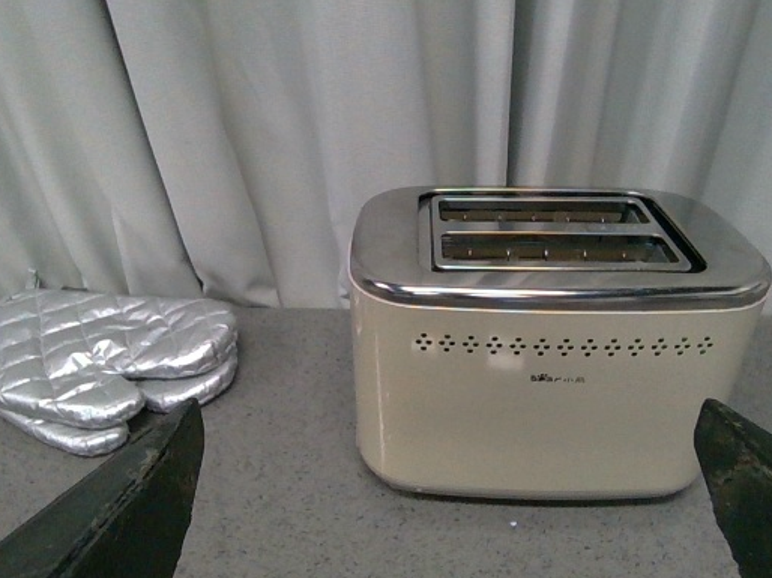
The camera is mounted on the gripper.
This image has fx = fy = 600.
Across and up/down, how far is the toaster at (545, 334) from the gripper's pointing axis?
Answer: right by 0.079 meters, down by 0.123 meters
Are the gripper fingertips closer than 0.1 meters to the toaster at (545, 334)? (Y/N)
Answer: N
